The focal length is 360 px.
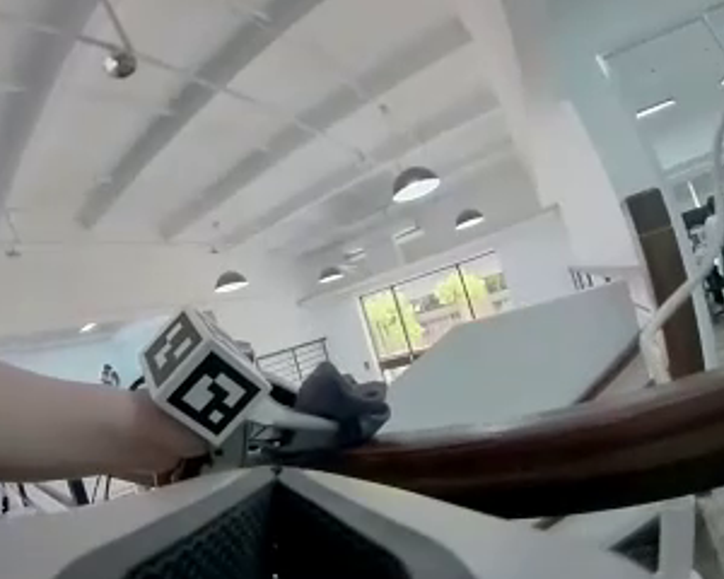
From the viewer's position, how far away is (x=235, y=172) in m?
4.697

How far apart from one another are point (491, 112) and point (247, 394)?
17.650 feet

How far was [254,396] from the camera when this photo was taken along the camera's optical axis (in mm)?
255

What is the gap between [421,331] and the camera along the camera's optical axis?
6814 millimetres

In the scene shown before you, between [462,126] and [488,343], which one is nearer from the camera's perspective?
[488,343]

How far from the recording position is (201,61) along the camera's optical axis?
277.7 cm

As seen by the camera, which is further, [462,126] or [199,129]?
[462,126]

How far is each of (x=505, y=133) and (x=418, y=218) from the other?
208.6 cm

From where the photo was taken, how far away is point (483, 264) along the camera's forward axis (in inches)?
264.47

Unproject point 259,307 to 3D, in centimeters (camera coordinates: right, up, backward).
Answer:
(-170.8, -30.4, -595.4)

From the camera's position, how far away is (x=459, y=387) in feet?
5.677

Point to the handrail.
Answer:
(652, 408)

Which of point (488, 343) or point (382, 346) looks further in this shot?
point (382, 346)

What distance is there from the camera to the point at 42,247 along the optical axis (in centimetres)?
383.4

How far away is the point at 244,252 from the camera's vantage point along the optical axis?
6.067 m

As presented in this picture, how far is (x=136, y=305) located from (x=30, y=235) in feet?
5.977

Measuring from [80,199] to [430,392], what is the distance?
4864 mm

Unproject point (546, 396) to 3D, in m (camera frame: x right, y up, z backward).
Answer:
(0.829, -0.466, -1.565)

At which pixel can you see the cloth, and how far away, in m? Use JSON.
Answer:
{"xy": [339, 399], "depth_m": 0.346}
